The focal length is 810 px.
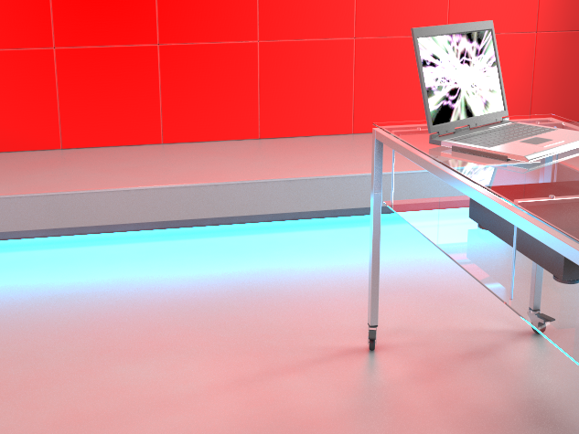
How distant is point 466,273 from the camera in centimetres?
308

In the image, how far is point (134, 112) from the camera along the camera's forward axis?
3975 millimetres

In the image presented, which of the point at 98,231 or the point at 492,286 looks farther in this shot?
the point at 98,231

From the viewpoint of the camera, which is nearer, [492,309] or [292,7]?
[492,309]

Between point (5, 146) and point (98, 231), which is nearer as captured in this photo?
point (98, 231)

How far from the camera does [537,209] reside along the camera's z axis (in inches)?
59.7

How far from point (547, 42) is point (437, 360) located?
254 cm

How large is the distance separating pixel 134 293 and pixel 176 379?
2.13 ft

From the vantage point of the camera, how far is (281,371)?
2354mm

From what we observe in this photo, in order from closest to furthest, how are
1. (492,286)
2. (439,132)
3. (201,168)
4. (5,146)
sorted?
(492,286) < (439,132) < (201,168) < (5,146)

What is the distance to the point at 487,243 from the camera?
197cm

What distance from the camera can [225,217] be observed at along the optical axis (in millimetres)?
3616

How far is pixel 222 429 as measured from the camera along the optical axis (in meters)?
2.06

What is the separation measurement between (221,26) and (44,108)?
3.14 feet

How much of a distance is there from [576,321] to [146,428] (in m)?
1.08

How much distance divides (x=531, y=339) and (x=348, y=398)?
69 cm

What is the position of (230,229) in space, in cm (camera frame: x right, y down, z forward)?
(-26, 6, 355)

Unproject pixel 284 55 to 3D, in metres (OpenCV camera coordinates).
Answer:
(-0.03, -0.82, 4.06)

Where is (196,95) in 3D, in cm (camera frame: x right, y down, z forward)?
(-47, -61, 402)

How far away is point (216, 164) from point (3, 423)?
5.94 ft

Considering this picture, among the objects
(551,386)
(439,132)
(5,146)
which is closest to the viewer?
(439,132)

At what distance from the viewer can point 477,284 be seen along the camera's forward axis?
2.98 m

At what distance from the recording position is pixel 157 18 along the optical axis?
3.87 m
